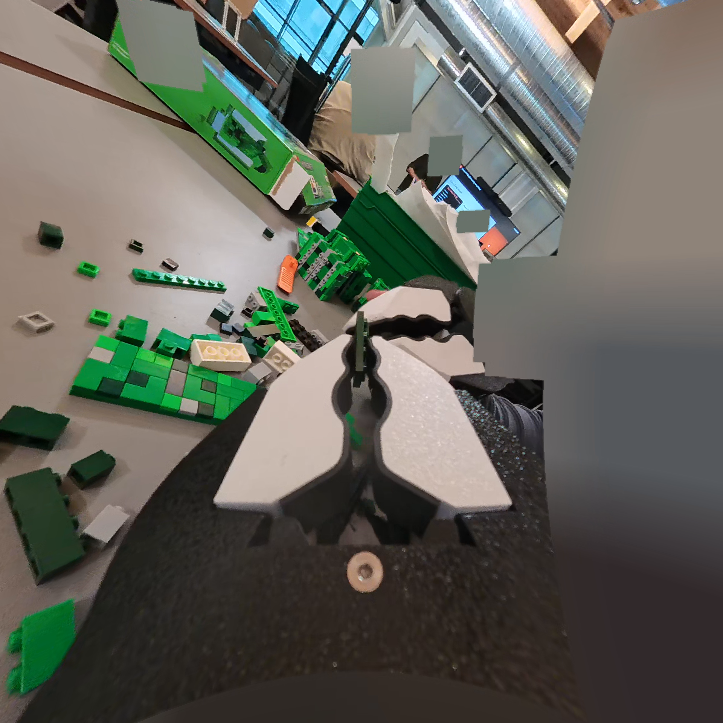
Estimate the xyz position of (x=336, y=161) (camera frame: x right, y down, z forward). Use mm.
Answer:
(-161, -1301, 1976)

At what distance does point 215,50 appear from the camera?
2.00m

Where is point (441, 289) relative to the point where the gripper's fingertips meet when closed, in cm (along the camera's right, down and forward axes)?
(5.7, -4.2, 7.3)

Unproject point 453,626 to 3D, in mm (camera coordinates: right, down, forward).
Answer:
(13, 38, 44)

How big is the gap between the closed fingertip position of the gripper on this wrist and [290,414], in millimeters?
66

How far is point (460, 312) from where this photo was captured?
8.53 inches

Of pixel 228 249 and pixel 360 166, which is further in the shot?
pixel 360 166

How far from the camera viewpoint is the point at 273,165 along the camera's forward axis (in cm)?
45.4

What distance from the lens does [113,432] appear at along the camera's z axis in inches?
5.03

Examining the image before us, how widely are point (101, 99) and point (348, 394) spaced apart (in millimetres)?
446

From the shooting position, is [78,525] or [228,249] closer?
[78,525]

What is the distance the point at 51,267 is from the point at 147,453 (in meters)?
0.12

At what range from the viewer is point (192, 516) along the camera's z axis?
6.1 centimetres

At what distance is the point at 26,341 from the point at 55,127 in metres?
0.22

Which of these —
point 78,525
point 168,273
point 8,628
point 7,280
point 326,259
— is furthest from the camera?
point 326,259

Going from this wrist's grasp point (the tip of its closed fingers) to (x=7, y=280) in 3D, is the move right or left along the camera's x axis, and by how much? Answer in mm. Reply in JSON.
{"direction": "left", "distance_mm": 161}

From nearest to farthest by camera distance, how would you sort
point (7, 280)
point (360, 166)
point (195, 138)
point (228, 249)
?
1. point (7, 280)
2. point (228, 249)
3. point (195, 138)
4. point (360, 166)

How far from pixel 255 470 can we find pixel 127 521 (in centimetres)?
8.2

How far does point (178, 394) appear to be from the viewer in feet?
0.50

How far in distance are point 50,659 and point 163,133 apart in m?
0.48

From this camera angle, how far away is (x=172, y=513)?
0.06 m

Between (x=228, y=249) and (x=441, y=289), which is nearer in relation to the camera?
(x=441, y=289)

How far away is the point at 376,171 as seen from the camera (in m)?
0.46

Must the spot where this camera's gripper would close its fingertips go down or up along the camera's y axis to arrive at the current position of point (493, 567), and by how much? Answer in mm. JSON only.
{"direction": "down", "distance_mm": 43}

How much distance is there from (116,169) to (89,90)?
14.9 centimetres

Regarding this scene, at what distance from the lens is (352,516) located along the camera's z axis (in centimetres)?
18.3

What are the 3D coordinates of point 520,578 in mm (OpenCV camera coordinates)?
(26, 36, 50)
